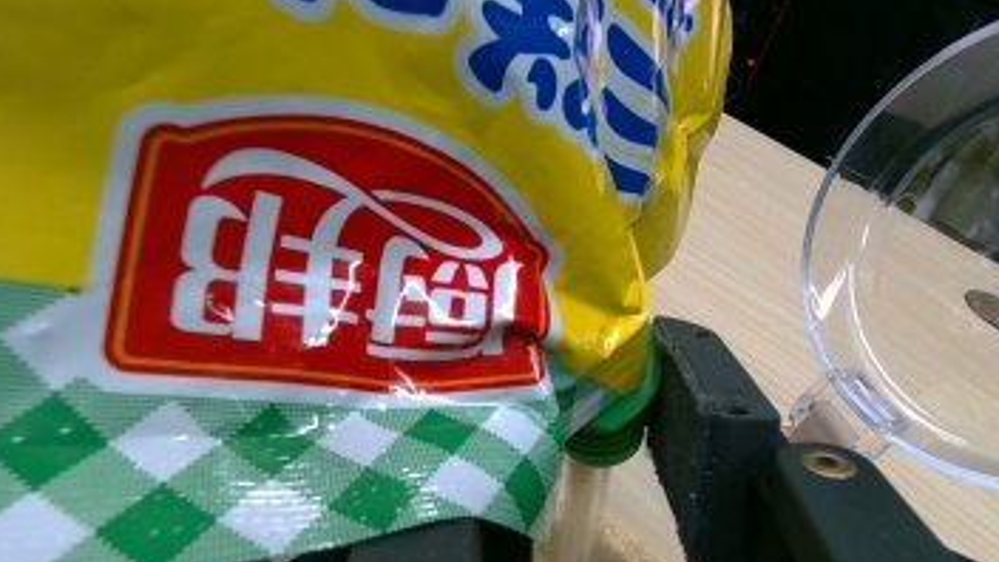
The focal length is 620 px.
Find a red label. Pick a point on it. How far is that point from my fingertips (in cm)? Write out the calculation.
Where the fingertips would meet: at (589, 364), depth ≈ 11.2 cm
Red label: at (330, 265), depth ≈ 6.7 cm
Ahead = object depth − fingertip depth = 6.7 − 11.2 = -4.5 cm
Right of the fingertips ≈ -3.2 cm
Down from the fingertips ≈ -1.3 cm
Straight-line distance = √(ahead² + right² + down²) = √((-4.5)² + (-3.2)² + (-1.3)²) = 5.7 cm
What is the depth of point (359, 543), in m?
0.062
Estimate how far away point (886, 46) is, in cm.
173.0
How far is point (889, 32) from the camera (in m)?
1.715
